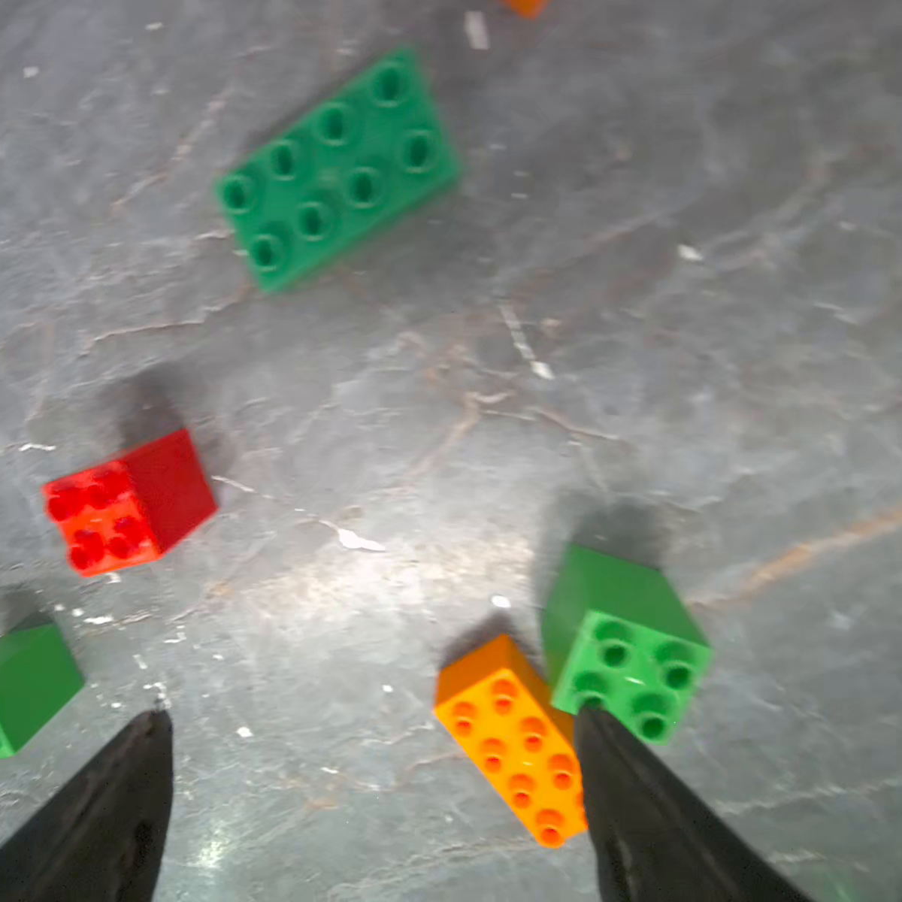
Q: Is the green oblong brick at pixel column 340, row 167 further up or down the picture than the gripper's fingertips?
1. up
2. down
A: 1
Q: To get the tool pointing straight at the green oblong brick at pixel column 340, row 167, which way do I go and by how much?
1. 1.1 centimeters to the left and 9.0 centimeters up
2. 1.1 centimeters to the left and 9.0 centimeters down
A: 1
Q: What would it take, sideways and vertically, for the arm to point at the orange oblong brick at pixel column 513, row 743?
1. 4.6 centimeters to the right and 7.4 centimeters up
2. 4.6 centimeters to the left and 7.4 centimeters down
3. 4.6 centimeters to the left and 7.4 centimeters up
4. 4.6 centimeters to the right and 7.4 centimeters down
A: 4
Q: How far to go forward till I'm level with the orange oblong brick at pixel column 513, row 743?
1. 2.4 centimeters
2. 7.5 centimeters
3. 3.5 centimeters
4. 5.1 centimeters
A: 4
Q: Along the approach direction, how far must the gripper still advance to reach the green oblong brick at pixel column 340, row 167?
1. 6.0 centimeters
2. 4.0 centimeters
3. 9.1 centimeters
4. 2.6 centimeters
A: 3
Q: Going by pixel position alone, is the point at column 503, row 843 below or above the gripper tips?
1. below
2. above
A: 1
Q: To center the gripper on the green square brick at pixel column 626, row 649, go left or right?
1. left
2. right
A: 2
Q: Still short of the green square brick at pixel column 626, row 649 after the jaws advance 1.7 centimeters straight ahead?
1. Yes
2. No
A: 1
